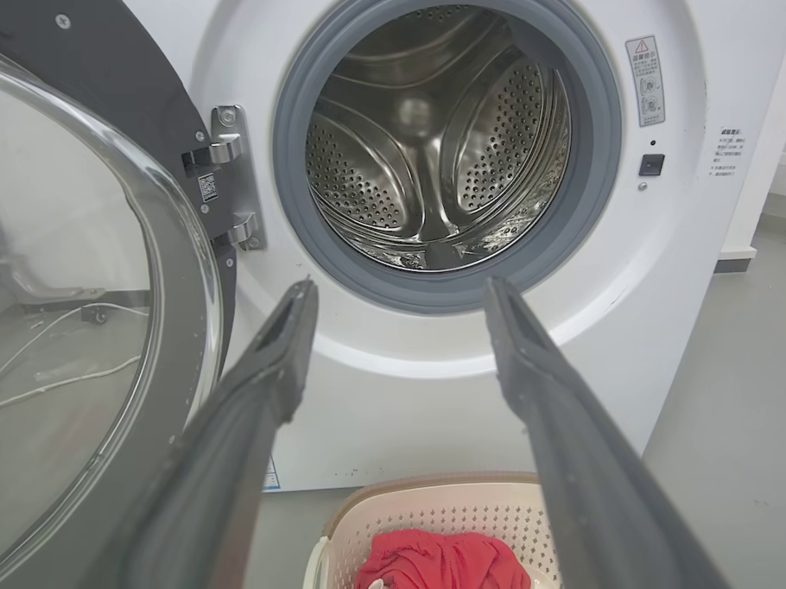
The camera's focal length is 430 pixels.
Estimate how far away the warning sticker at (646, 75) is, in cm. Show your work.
True size ≈ 8.2 cm
Edges: (640, 37), (654, 123)
Apparent size = sqrt((654 - 640)^2 + (123 - 37)^2) = 87 px
Distance = focal length * true size / apparent size = 430 * 8.2 / 87 = 40.5 cm
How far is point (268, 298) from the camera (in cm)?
47.5
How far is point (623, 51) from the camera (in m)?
0.383
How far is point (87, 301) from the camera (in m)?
0.268
